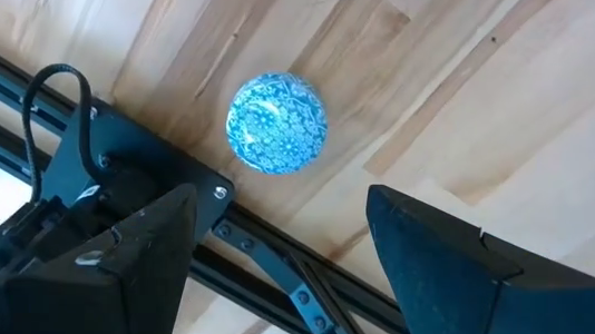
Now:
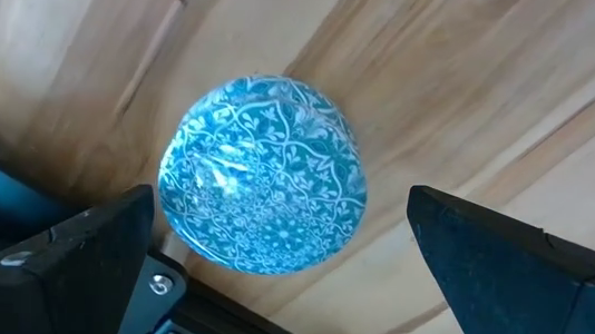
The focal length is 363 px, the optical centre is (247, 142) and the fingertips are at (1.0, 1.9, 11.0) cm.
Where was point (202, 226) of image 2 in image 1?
[248, 145]
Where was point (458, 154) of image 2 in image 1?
[382, 113]
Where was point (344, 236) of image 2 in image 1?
[318, 147]
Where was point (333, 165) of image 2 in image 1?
[310, 109]
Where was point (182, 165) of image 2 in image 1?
[239, 112]
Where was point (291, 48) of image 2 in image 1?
[291, 56]
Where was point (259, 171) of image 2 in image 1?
[276, 113]
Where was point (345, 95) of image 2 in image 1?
[320, 80]
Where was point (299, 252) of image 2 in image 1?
[296, 156]
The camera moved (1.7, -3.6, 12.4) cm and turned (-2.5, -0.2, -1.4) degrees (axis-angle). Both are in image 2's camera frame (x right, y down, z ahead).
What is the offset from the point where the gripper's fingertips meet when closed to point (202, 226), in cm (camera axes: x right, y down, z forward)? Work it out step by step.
In image 1: (248, 145)
Lens distortion: small
Without the rotation = (248, 145) rotated by (2.5, 0.2, 1.4) degrees = (249, 129)
Shift in y = 129 − 226 = -97 px
Pixels from centre = 129 − 142 = -13 px
Depth = (focal length × move down − pixels from centre × move ahead) ÷ shift = (363 × (-3.6) − (-13) × 12.4) ÷ (-97) = (-1306.8 − (-161.2)) ÷ (-97) = -1145.6 ÷ (-97) = 11.8 cm
Right of the camera = (x − centre x) × depth ÷ focal length = (202 − 247) × 11.8 ÷ 363 = -1.5 cm
Down from the camera = (y − centre y) × depth ÷ focal length = (226 − 142) × 11.8 ÷ 363 = 2.7 cm
Offset = (right, down, depth) − fingertips = (-1.5, 2.7, 11.8) − (1.0, 1.9, 11.0) = (-2.5, 0.8, 0.8) cm
Between the fingers? maybe
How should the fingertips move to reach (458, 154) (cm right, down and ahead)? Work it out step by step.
In image 1: (382, 113)
Lens distortion: small
Without the rotation = (382, 113) rotated by (2.5, 0.2, 1.4) degrees = (385, 100)
Shift in x = 385 − 458 = -73 px
Pixels from centre = 385 − 247 = 138 px
Depth = (focal length × move right − pixels from centre × move ahead) ÷ shift = (363 × 1.7 − 138 × 12.4) ÷ (-73) = (617.1 − 1711.2) ÷ (-73) = -1094.1 ÷ (-73) = 15.0 cm
Right of the camera = (x − centre x) × depth ÷ focal length = (458 − 247) × 15.0 ÷ 363 = 8.7 cm
Down from the camera = (y − centre y) × depth ÷ focal length = (154 − 142) × 15.0 ÷ 363 = 0.5 cm
Offset = (right, down, depth) − fingertips = (8.7, 0.5, 15.0) − (1.0, 1.9, 11.0) = (7.7, -1.4, 4.0) cm
Between the fingers? no
